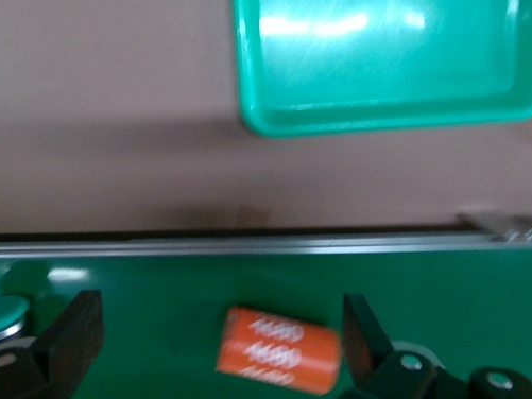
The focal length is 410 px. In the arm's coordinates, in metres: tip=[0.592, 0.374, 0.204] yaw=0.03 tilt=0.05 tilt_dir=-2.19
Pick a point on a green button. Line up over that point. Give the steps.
Green button: pixel (3, 311)
Where the gripper would land: (246, 185)
Gap right in the image ≈ -0.186 m
Gap up in the image ≈ -0.081 m
Image right, in the arm's axes = (cos(yaw), sin(yaw)) = (cos(0.03), sin(0.03)) = (1.000, 0.030)
Image up, in the arm's axes = (-sin(yaw), cos(yaw)) = (-0.030, 1.000)
Move = gap right × image right + gap up × image up = -0.186 × (1.000, 0.030) + (-0.081) × (-0.030, 1.000) = (-0.184, -0.087) m
Goal = tip + move = (0.592, 0.374) + (-0.184, -0.087) = (0.408, 0.287) m
Distance to move = √((-0.184)² + (-0.087)²) = 0.204 m
Lined up to begin with (within 0.02 m)? 0.204 ≥ 0.02, so no
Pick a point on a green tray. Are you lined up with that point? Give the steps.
Green tray: pixel (389, 12)
Where the gripper would land: (246, 185)
Gap right in the image ≈ 0.120 m
Gap up in the image ≈ 0.145 m
Image right, in the arm's axes = (cos(yaw), sin(yaw)) = (cos(0.03), sin(0.03)) = (1.000, 0.030)
Image up, in the arm's axes = (-sin(yaw), cos(yaw)) = (-0.030, 1.000)
Move = gap right × image right + gap up × image up = 0.120 × (1.000, 0.030) + 0.145 × (-0.030, 1.000) = (0.116, 0.149) m
Goal = tip + move = (0.592, 0.374) + (0.116, 0.149) = (0.708, 0.523) m
Distance to move = √(0.116² + 0.149²) = 0.189 m
Lined up (within 0.02 m)? 0.189 ≥ 0.02, so no
